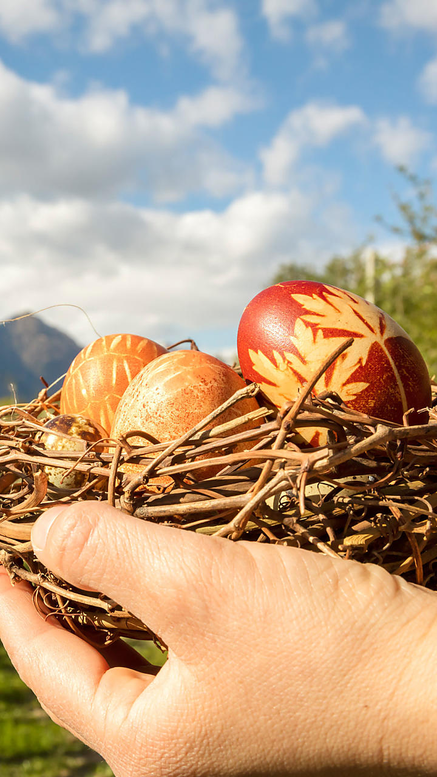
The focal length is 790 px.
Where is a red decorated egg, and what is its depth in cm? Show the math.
Pixel: (315, 336)
Endpoints: (242, 316), (430, 388)
Size in pixels = √((430 - 242)² + (388 - 316)²) = 201 px
Actual size ≈ 5.6 cm
Distance from the camera = focal length × actual size / size in pixels = 790 × 5.6 / 201 = 22.0 cm
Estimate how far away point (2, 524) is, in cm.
20.0
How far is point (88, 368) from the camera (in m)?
0.266
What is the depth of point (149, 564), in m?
0.172
